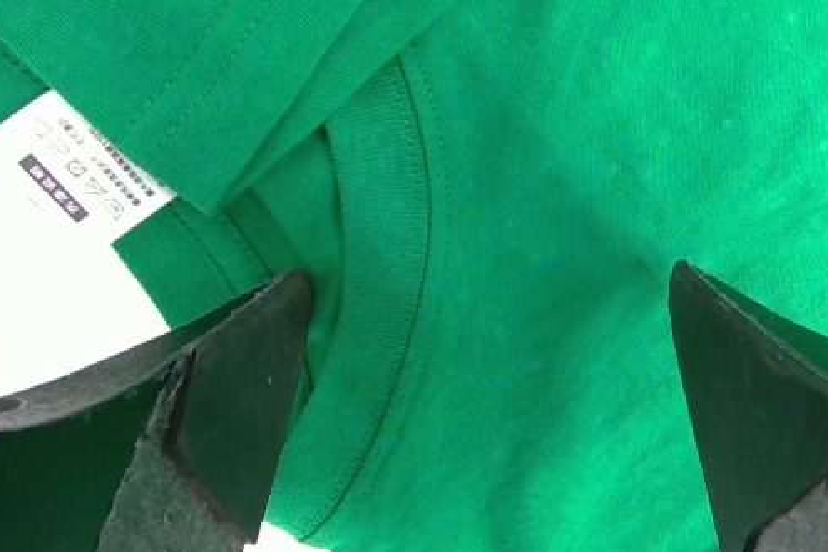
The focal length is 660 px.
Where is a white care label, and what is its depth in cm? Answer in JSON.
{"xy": [67, 168], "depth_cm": 14.0}
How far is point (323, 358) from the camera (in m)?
0.15
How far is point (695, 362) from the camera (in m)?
0.13
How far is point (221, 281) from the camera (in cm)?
14.8
